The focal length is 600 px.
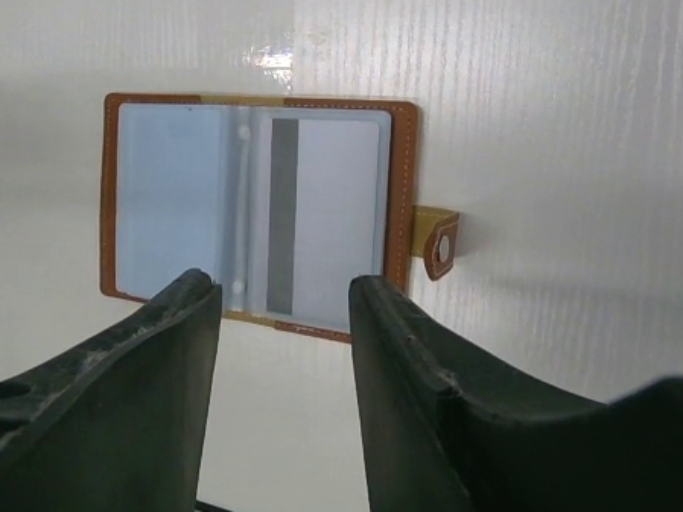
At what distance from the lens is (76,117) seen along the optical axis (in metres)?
0.297

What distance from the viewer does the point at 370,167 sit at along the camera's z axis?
0.817 feet

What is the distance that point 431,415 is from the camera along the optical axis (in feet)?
0.227

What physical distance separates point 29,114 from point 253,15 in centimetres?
14.3

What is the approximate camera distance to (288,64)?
25.6cm

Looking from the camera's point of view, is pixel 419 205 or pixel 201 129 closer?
pixel 419 205

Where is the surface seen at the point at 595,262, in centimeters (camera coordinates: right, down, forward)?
(9.5, 0.2, 23.1)

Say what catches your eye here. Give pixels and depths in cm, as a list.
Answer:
- card holder (175, 199): 27.9 cm

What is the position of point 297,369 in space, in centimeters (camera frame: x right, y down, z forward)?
(-2.1, 5.2, 28.0)

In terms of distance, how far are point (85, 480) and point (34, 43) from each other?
30.9 centimetres

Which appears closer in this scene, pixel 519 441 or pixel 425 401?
pixel 519 441

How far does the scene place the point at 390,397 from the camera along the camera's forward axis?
96 millimetres

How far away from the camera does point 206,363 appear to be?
131 millimetres

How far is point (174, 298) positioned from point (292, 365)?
0.557ft

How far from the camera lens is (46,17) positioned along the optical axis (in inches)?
11.53

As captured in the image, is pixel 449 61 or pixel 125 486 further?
pixel 449 61

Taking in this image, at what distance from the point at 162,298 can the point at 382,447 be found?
50 millimetres

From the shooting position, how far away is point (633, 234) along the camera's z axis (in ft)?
0.740
